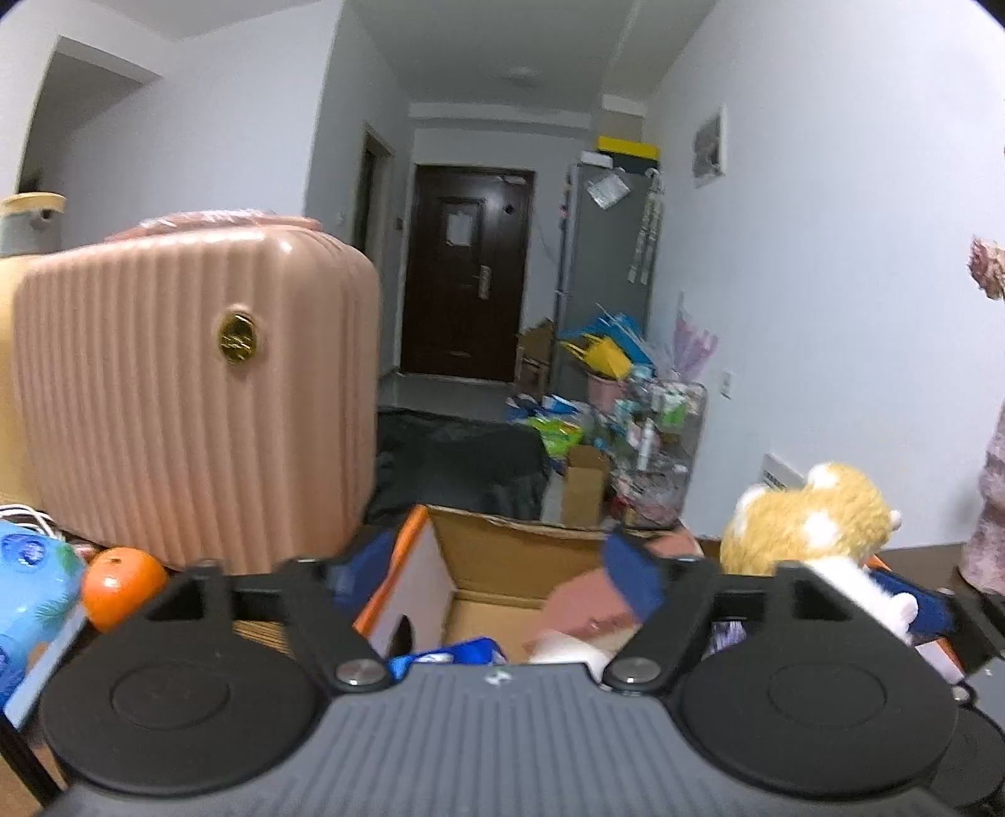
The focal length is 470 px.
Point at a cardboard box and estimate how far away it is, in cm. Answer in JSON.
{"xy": [588, 466], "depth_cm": 200.4}
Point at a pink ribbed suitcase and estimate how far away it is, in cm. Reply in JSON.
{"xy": [196, 359], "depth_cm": 22.0}
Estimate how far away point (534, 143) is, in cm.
394.8
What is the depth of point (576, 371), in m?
2.779
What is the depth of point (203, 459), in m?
0.236
